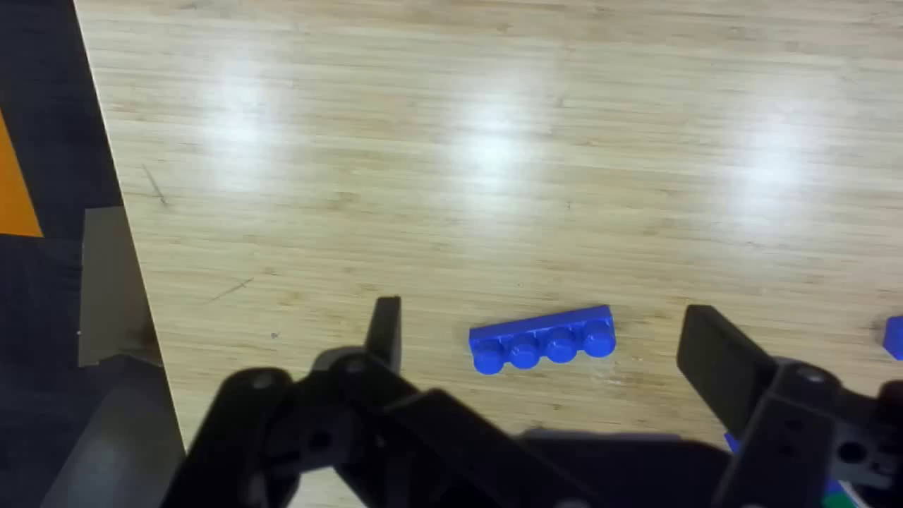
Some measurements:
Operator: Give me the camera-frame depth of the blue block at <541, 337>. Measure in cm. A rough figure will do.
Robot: around 45 cm
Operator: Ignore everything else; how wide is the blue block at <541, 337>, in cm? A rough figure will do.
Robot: around 4 cm
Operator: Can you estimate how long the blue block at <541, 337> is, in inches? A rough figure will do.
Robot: around 5 in
